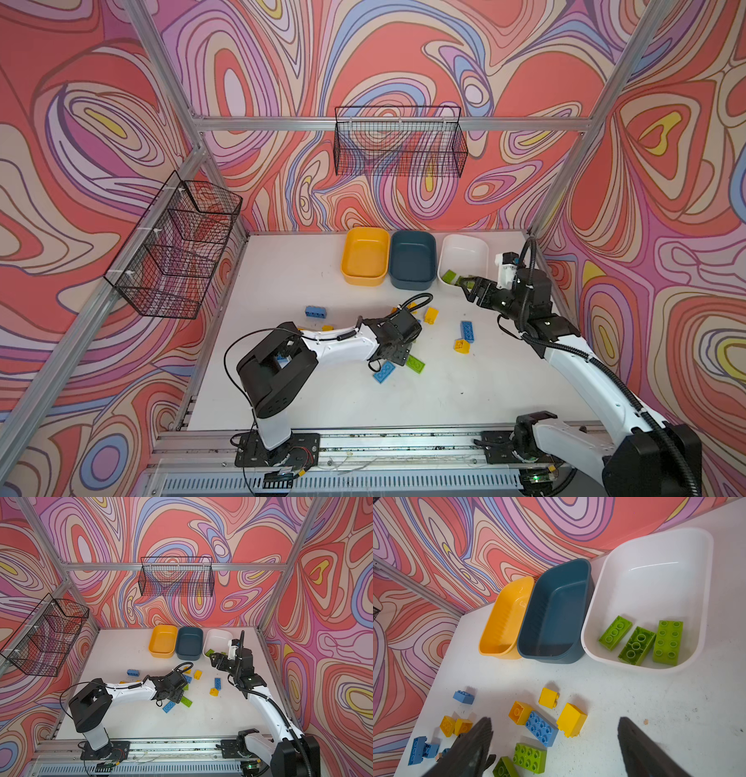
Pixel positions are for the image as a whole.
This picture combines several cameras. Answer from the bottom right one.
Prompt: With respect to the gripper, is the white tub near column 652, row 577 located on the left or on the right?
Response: Right

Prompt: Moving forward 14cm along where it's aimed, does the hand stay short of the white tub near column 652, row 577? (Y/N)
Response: Y

